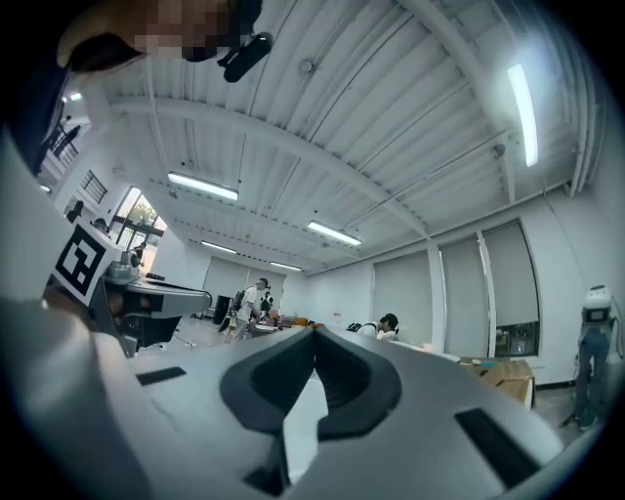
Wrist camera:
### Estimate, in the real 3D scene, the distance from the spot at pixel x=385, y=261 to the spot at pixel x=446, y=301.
184.8 cm

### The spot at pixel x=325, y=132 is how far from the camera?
137.4 cm

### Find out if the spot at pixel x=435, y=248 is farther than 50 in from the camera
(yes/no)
yes

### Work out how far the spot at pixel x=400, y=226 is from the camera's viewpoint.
280.1 cm

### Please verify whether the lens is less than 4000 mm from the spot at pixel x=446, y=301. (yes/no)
yes

